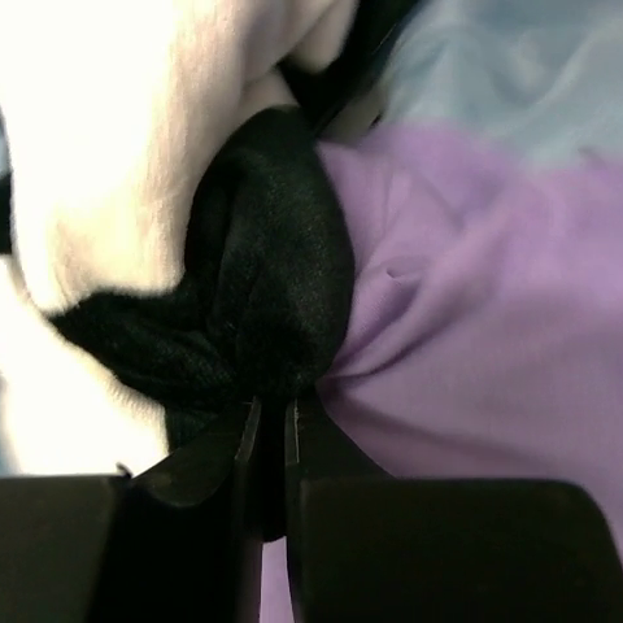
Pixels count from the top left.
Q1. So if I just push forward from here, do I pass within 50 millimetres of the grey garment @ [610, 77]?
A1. no

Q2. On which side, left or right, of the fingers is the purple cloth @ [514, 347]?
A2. right

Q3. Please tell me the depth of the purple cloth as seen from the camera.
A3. roughly 142 millimetres

